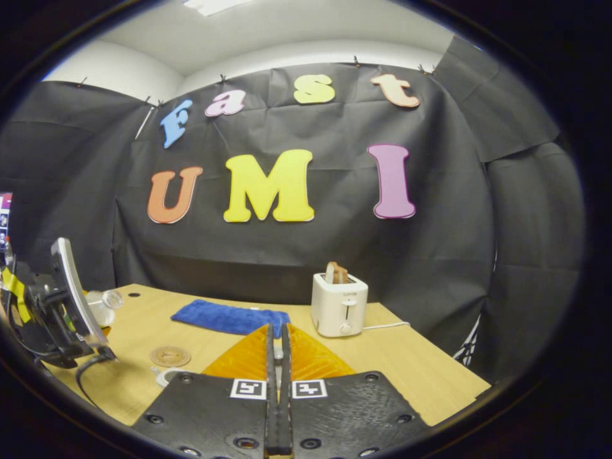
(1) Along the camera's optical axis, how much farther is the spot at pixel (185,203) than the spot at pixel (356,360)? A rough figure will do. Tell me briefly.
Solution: Looks like 42 cm.
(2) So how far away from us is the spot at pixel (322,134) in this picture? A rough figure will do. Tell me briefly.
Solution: About 70 cm.
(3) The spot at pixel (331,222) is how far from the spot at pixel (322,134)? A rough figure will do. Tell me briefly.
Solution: Around 36 cm, point to point.
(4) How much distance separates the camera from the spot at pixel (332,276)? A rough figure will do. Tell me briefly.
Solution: Estimated at 56 cm.
